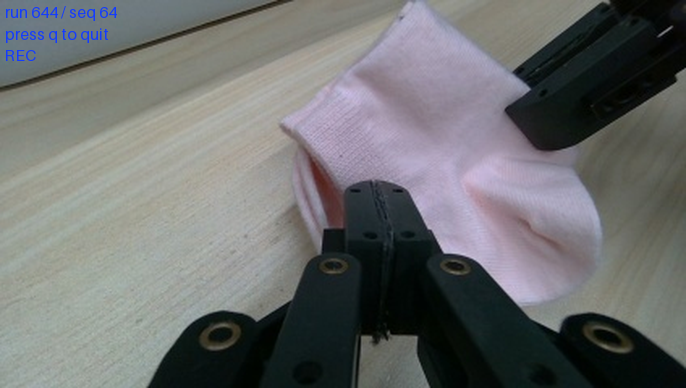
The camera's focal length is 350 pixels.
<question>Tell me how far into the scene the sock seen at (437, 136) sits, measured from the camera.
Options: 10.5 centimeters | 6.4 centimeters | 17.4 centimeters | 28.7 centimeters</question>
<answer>10.5 centimeters</answer>
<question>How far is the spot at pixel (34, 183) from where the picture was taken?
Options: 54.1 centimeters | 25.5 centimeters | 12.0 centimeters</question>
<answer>12.0 centimeters</answer>
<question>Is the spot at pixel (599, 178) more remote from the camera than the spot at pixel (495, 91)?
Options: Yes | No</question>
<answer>Yes</answer>
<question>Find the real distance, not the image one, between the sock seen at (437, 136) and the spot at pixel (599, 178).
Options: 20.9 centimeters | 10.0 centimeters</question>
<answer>10.0 centimeters</answer>
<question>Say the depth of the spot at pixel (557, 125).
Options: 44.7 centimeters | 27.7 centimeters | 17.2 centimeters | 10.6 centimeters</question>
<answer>10.6 centimeters</answer>
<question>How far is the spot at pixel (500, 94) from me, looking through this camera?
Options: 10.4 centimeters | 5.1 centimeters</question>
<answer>10.4 centimeters</answer>
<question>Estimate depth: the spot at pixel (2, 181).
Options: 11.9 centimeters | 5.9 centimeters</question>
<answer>11.9 centimeters</answer>
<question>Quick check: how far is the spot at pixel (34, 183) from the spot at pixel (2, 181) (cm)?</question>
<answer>1.0 centimeters</answer>
